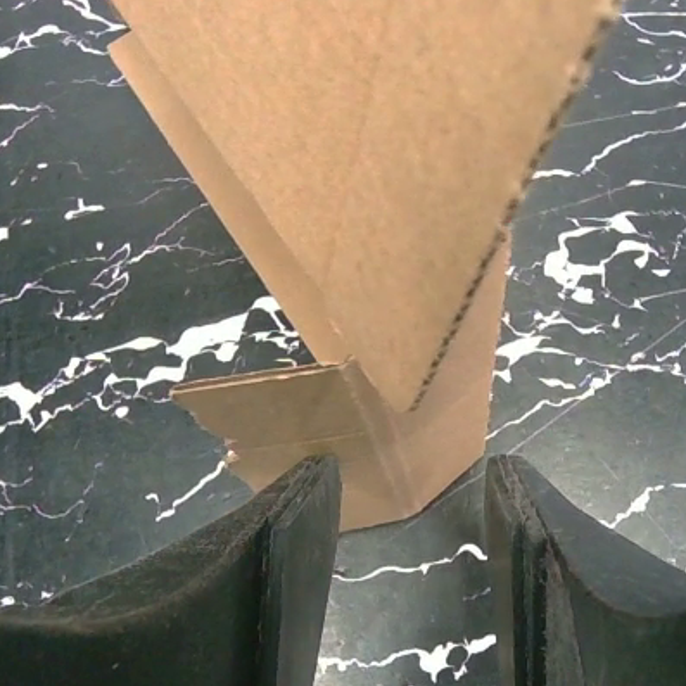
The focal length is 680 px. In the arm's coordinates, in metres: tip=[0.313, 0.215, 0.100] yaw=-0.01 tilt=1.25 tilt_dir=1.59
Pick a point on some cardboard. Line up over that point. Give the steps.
Cardboard: pixel (363, 120)
Spot straight below the gripper: (406, 471)
Error right in the picture ≈ 0.004 m
Error up in the picture ≈ 0.016 m
Picture right, in the arm's axes = (cos(yaw), sin(yaw)) = (cos(-0.01), sin(-0.01)) = (1.000, -0.010)
Picture up, in the arm's axes = (-sin(yaw), cos(yaw)) = (0.010, 1.000)
Move = error right × picture right + error up × picture up = 0.004 × (1.000, -0.010) + 0.016 × (0.010, 1.000) = (0.004, 0.016) m
New position = tip + move = (0.313, 0.215) + (0.004, 0.016) = (0.317, 0.231) m
Distance to move = √(0.004² + 0.016²) = 0.016 m
Already lined up (within 0.02 m)? 0.016 < 0.02, so yes
